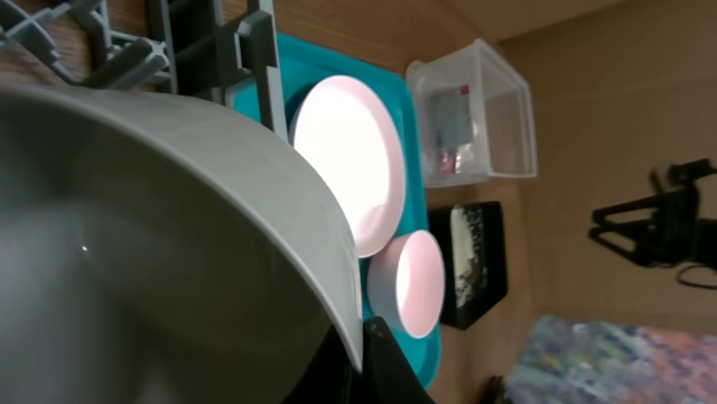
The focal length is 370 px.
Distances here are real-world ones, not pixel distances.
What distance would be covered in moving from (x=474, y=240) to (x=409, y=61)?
14.02 inches

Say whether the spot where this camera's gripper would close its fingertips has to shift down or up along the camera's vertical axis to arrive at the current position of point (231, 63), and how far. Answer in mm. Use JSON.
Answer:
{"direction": "up", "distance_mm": 112}

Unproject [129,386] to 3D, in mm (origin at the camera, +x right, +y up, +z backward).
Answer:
(-76, -60, -119)

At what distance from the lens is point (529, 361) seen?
1129 millimetres

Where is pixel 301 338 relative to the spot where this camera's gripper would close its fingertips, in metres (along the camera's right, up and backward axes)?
(-0.018, -0.011, -0.026)

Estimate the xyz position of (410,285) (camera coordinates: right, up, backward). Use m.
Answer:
(0.055, -0.090, -0.397)

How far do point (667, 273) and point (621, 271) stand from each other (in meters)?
0.09

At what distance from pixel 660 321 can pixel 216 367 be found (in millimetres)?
1167

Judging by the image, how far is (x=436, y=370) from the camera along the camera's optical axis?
1.661ft

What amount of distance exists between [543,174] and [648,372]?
58.8 centimetres

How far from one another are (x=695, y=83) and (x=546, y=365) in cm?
83.7

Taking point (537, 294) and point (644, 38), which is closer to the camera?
point (644, 38)

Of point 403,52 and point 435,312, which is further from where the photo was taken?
point 403,52

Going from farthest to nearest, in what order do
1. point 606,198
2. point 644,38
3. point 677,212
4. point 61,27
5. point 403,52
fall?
point 606,198 → point 644,38 → point 403,52 → point 677,212 → point 61,27

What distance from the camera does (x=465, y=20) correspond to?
2.497 ft

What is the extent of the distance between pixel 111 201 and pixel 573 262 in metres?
1.13

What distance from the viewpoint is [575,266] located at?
100.9 cm

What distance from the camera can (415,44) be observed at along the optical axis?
0.56 metres

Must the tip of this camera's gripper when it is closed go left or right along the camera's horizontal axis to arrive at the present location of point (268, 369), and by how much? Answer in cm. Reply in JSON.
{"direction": "left", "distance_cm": 3.1}

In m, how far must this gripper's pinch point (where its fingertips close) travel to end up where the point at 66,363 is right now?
0.09

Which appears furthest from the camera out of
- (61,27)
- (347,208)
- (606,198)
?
(606,198)

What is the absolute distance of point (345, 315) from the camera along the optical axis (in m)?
0.07

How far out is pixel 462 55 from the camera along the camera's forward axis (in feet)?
1.60

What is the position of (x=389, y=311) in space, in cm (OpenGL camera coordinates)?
(3.1, -11.2, -37.9)

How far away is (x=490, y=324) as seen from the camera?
2.466 ft

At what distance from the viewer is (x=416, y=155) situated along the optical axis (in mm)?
508

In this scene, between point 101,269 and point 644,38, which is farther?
point 644,38
